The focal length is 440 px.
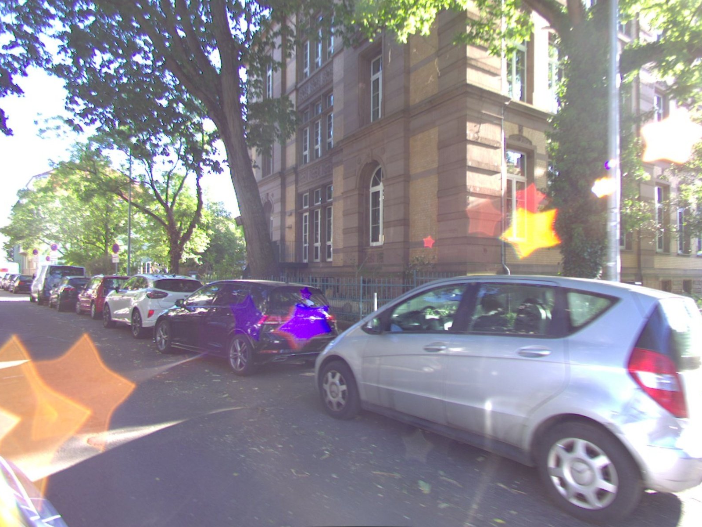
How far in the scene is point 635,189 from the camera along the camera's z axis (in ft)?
28.7

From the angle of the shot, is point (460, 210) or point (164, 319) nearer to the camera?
point (164, 319)

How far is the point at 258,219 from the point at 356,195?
4118 mm

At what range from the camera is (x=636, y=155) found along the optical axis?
9.01 meters

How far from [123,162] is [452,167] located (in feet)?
60.4

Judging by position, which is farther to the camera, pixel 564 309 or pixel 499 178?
pixel 499 178

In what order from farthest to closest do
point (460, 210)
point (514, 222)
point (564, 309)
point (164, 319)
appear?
point (514, 222)
point (460, 210)
point (164, 319)
point (564, 309)

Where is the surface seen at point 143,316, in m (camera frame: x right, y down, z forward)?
(-4.70, 1.18, 10.08)

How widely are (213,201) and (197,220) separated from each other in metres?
40.2

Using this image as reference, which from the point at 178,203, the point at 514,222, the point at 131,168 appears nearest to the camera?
the point at 514,222

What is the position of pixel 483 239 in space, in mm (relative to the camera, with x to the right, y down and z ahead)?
(3922, -688, 12810)

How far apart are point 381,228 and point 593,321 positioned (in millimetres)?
13823

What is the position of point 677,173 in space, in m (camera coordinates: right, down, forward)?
(11.73, -3.13, 15.40)

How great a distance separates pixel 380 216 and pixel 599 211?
9188 mm

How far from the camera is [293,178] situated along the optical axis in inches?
907

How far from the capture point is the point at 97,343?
373 inches

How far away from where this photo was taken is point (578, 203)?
9.39m

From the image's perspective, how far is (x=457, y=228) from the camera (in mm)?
12862

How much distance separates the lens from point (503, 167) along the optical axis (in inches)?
524

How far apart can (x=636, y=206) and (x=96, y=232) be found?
35983 millimetres

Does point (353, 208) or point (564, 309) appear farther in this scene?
point (353, 208)

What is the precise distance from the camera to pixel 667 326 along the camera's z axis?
2.70 metres

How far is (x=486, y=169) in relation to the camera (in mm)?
12975
